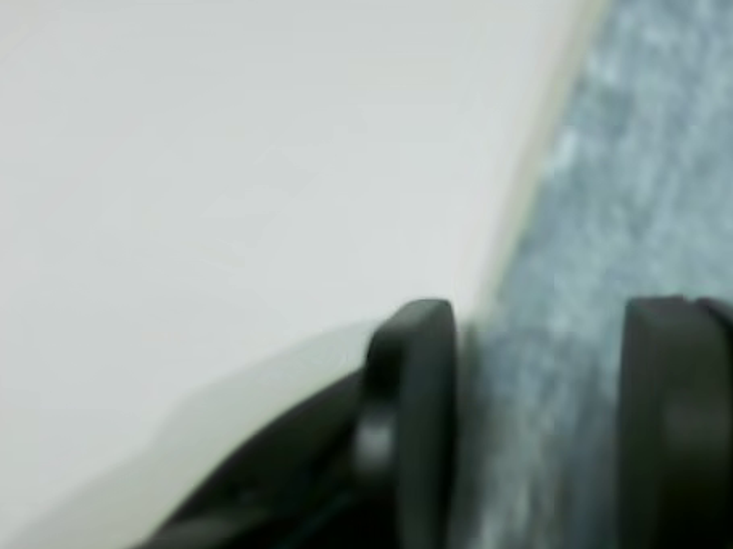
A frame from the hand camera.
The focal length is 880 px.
the spot at (161, 404) distance from viewpoint (cm):
10.9
camera-to-spot at (168, 132) distance (cm):
11.4
distance from the spot at (466, 417) to the spot at (335, 147) (cm):
3.8
lens-to-spot at (24, 448) distance (cm):
10.6
camera depth of the spot at (466, 417) (cm):
11.6
camera-to-spot at (334, 121) distance (cm):
11.9
